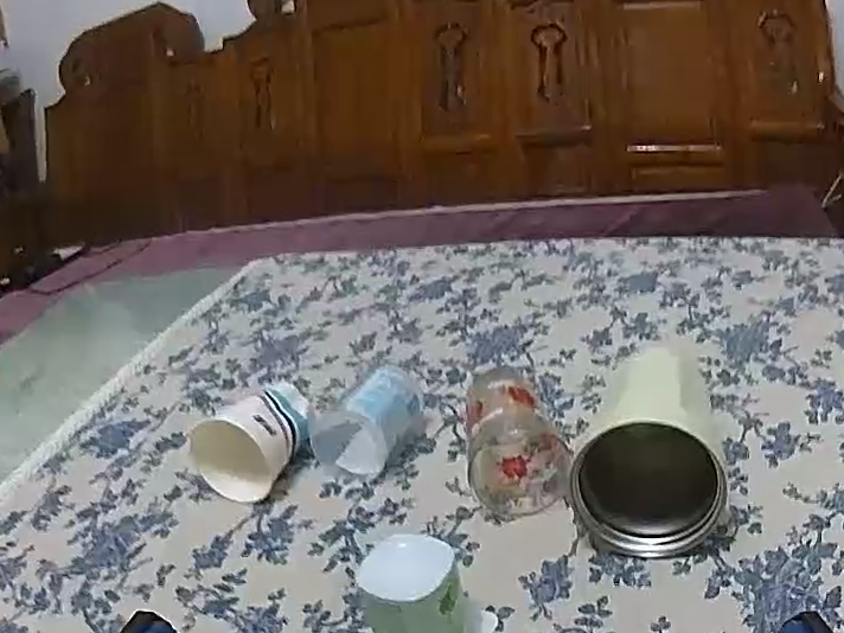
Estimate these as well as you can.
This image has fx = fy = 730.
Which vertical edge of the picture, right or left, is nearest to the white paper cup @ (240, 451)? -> left
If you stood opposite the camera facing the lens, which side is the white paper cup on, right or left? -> right
